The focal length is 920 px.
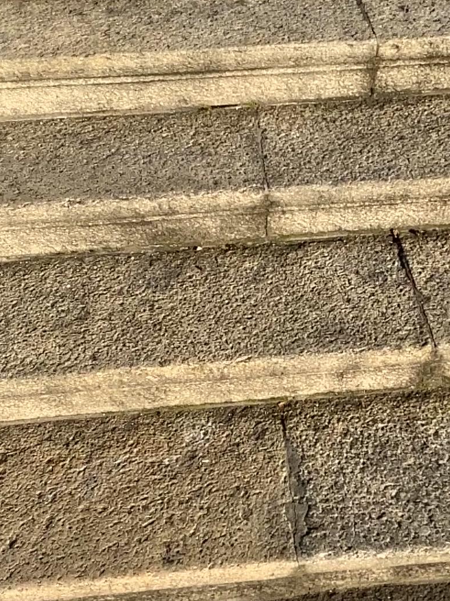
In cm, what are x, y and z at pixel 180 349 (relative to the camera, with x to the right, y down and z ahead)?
(-7, 8, 154)

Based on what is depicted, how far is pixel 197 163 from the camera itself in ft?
5.73

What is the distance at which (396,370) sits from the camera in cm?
153

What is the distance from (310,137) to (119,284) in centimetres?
47

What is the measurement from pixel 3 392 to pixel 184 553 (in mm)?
410

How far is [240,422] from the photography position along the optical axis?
5.19ft

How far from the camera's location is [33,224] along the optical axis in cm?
170

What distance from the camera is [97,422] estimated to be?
1.60 m

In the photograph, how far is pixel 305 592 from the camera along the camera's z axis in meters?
1.44

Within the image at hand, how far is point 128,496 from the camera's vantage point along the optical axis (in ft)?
4.79

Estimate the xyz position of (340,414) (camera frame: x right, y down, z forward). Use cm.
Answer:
(20, 20, 158)

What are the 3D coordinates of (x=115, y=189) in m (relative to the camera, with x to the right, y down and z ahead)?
(-0.20, -0.20, 1.69)

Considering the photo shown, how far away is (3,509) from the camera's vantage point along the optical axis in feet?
4.78

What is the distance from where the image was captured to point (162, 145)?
5.91 feet
